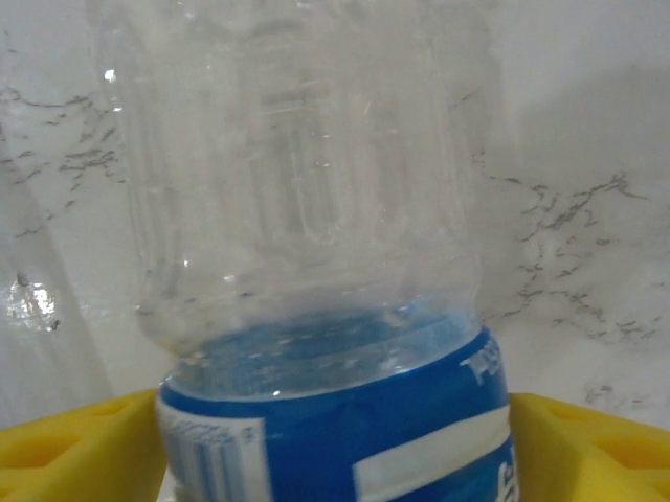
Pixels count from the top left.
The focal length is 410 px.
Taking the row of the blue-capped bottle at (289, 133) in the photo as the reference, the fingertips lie below it.
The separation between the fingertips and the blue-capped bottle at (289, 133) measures 7.3 cm.
